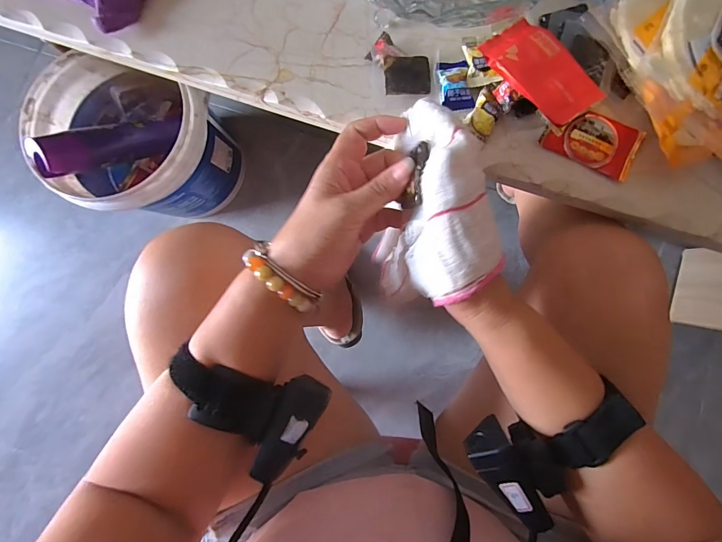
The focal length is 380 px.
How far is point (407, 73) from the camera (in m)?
0.337
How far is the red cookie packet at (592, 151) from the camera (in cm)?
33.2
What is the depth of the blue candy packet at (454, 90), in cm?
33.7
